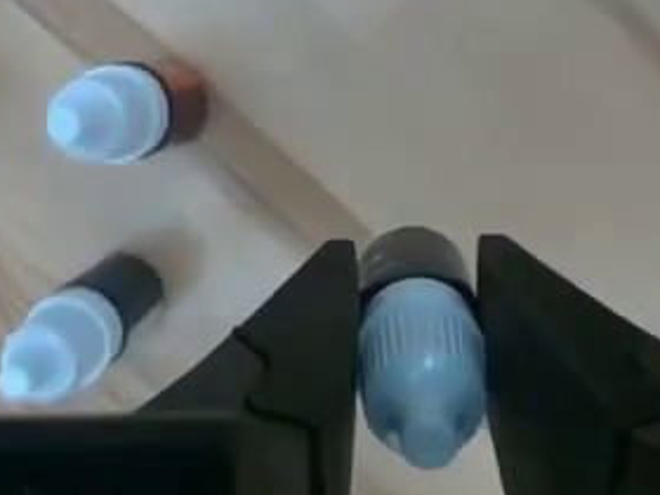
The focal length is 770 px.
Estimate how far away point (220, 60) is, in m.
0.166
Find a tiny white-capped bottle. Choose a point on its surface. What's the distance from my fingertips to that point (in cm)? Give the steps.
Where the fingertips would meet: pixel (426, 278), depth ≈ 11.0 cm
Tiny white-capped bottle: pixel (126, 111), depth ≈ 13.1 cm
Forward = object depth - fingertip depth = 13.1 - 11.0 = 2.1 cm
Right of the fingertips ≈ -5.0 cm
Down from the fingertips ≈ -2.5 cm
Distance = sqrt(forward^2 + right^2 + down^2) = sqrt(2.1^2 + (-5.0)^2 + (-2.5)^2) = 6.0 cm
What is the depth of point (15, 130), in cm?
17.5
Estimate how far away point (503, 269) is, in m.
0.094
